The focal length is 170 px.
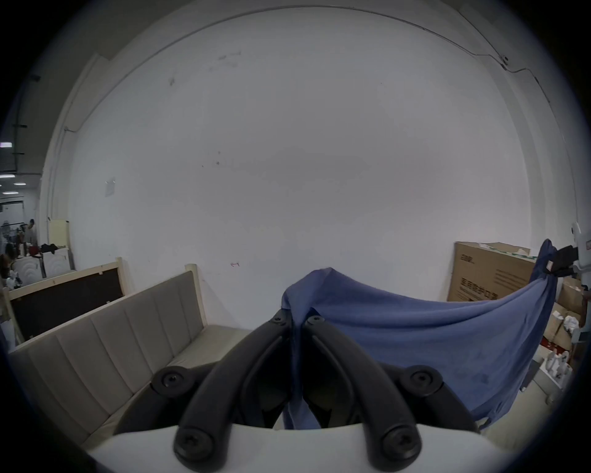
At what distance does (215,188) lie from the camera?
855 mm

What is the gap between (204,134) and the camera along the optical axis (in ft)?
2.720

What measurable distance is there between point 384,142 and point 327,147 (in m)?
0.310

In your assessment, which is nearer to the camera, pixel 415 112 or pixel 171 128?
pixel 415 112

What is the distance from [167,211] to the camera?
0.898 m

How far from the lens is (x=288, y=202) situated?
0.828 metres

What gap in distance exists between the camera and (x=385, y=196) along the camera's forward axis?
2.562 ft

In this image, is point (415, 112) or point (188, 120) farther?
point (188, 120)

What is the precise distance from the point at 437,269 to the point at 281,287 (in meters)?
0.895

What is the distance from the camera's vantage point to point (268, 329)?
0.082 meters

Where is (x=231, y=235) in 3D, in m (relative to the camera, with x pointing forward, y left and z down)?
(0.871, 0.335, -0.010)

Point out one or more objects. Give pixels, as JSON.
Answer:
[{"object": "shirt", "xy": [431, 348]}, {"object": "padded headboard", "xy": [105, 327]}]

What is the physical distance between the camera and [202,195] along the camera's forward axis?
0.866 m

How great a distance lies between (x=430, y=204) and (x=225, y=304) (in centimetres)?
128.0

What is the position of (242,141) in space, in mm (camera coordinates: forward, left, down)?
(817, 286, -509)

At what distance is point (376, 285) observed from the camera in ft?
2.716

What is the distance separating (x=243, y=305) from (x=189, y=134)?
1090 mm

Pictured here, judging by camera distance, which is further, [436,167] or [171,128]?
[171,128]
